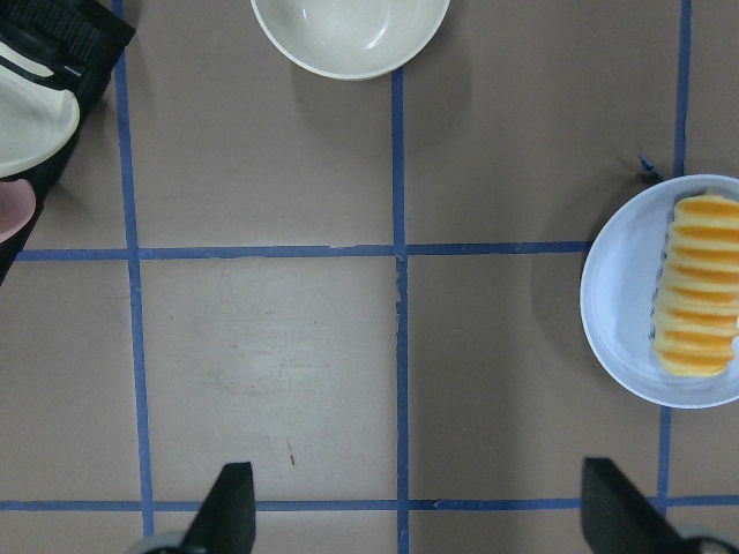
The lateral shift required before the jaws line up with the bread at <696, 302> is twenty-five centimetres right.
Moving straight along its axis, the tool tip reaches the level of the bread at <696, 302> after twenty-eight centimetres.
